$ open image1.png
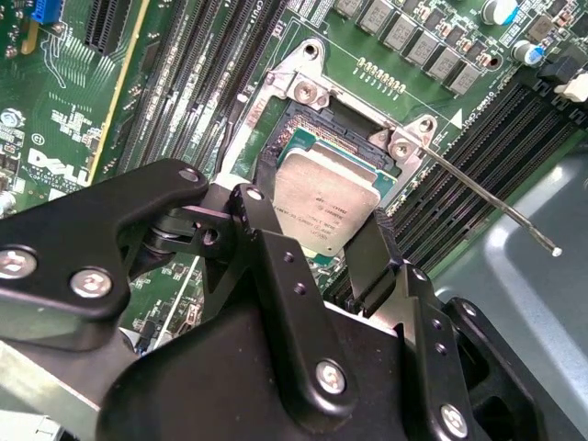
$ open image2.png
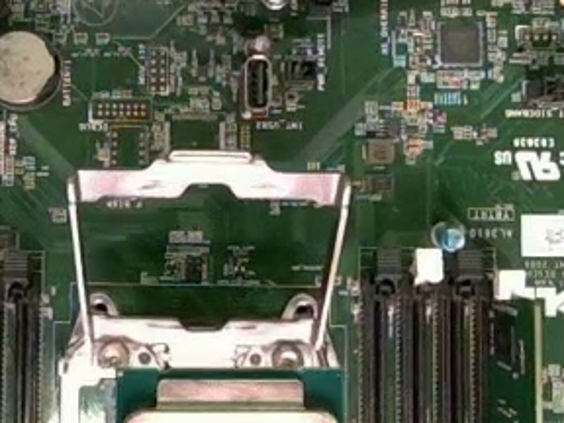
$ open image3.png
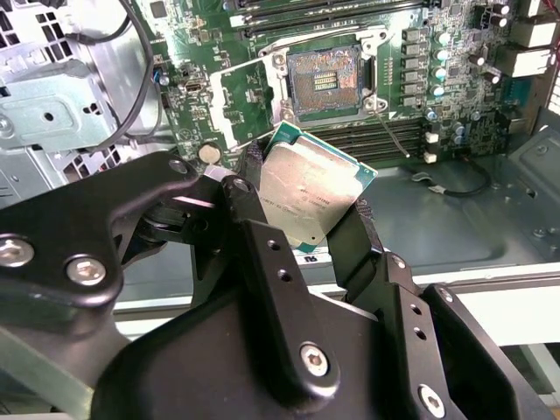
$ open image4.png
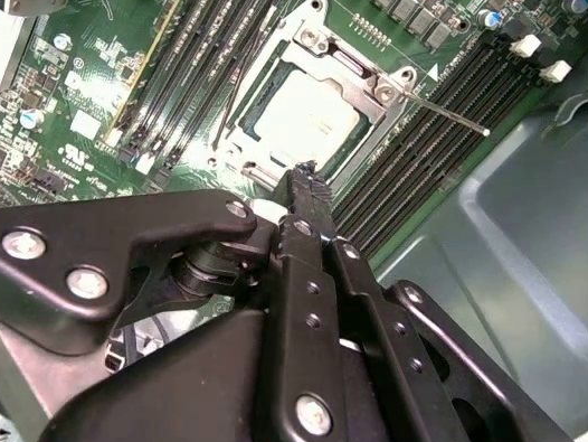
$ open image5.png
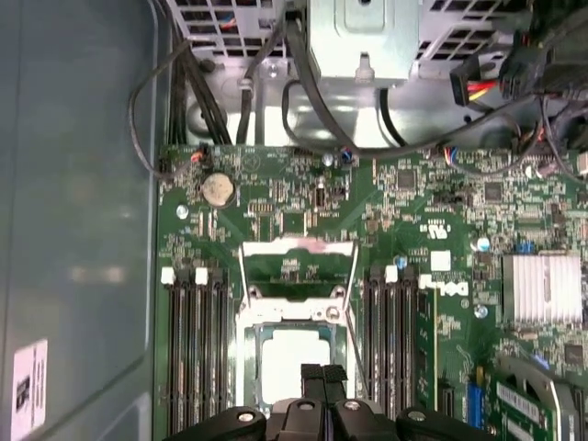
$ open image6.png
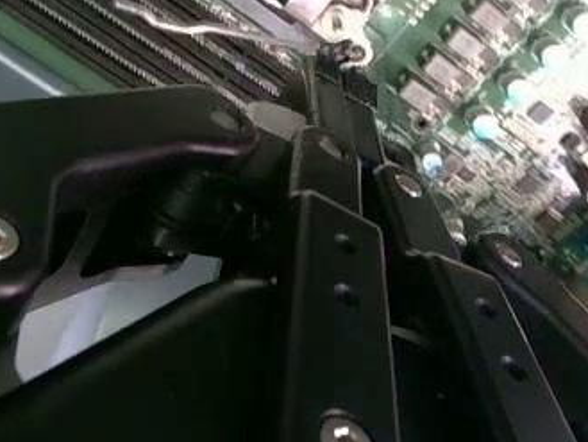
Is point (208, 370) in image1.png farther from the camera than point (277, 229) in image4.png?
No.
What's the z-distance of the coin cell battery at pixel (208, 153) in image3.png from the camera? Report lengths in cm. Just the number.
32.6
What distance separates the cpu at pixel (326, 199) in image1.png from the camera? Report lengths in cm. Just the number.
14.5
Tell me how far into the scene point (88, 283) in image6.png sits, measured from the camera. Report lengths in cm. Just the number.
10.6
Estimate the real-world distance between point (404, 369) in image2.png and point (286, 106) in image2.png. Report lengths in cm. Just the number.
7.7
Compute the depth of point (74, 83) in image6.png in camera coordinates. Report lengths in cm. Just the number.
22.0
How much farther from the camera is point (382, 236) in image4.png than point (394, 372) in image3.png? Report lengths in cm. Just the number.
18.6
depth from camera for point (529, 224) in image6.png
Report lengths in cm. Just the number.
24.8
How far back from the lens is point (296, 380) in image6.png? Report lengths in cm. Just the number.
7.2
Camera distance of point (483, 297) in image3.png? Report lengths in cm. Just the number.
21.8
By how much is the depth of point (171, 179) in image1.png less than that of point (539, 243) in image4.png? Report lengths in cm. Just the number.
8.7
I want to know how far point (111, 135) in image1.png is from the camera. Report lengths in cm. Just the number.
12.5
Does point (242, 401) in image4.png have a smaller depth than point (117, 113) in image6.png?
Yes.
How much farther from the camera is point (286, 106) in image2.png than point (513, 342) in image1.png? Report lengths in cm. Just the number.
7.2
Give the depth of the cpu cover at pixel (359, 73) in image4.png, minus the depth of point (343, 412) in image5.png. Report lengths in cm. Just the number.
11.5
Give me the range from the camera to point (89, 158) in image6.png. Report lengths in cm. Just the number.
9.0
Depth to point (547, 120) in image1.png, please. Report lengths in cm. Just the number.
14.6
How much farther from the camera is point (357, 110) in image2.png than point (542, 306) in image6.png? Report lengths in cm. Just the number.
10.6
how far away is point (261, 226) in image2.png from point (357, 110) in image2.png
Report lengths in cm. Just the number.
4.2
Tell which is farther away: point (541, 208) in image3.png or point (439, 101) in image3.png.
point (439, 101) in image3.png
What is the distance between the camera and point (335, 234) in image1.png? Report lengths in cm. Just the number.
15.6
